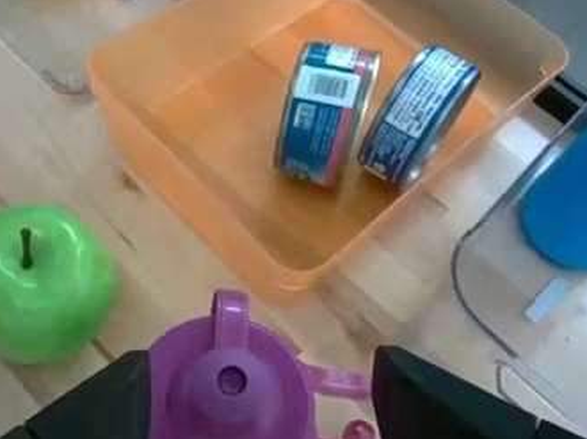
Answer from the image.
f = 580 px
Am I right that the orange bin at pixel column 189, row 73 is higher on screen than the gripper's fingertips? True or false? True.
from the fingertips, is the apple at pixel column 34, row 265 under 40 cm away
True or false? True.
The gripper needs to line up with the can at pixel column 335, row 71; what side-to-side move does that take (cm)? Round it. Right 5 cm.
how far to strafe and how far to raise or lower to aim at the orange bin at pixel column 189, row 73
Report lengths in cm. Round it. Left 3 cm; up 5 cm.
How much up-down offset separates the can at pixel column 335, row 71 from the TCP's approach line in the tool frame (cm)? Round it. Up 5 cm.
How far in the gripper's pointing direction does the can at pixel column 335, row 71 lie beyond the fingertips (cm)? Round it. 24 cm.
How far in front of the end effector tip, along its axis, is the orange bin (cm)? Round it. 33 cm.
